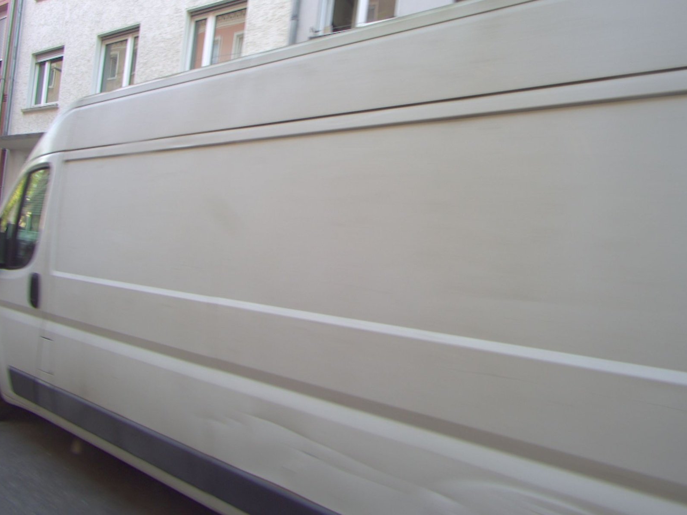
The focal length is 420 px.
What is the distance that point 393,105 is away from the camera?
4.14 ft

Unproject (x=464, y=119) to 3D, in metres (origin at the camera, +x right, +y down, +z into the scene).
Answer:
(0.32, -0.35, 1.16)

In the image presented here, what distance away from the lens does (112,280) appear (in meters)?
2.22

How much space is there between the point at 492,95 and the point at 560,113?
0.55 ft

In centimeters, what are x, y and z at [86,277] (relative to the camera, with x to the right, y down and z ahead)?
(-147, 11, 234)

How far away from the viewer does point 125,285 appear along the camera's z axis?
7.05 ft

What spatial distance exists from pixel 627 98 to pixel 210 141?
1.58 metres

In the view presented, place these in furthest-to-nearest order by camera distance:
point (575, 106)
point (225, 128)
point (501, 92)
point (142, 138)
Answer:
1. point (142, 138)
2. point (225, 128)
3. point (501, 92)
4. point (575, 106)

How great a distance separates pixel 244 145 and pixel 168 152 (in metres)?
0.54

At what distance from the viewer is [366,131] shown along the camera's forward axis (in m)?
1.32

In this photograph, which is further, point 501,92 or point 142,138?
point 142,138

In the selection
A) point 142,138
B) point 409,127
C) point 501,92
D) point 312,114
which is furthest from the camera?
point 142,138

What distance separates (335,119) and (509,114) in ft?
2.06

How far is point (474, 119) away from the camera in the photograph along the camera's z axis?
1.16 meters

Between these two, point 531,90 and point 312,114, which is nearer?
point 531,90

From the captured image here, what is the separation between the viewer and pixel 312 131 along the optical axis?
1547 mm

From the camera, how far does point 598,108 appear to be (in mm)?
1243

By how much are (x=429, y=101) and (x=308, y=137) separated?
0.48 metres

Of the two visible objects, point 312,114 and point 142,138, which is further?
point 142,138

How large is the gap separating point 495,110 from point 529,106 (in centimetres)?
23

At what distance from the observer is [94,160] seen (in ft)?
7.85

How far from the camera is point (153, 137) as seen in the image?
2151mm

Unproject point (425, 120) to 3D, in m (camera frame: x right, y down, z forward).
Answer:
(0.23, -0.37, 1.22)
